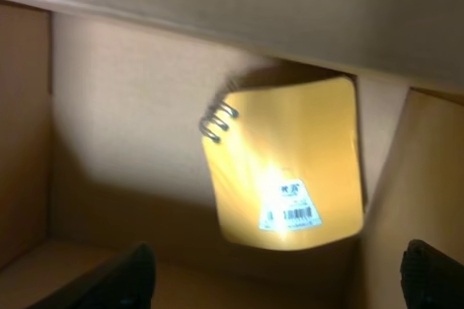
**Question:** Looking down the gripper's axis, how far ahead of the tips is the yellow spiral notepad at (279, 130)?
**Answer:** 65 mm

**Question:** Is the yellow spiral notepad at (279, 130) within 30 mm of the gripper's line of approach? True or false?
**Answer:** True

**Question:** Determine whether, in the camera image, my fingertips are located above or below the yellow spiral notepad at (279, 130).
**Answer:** Below

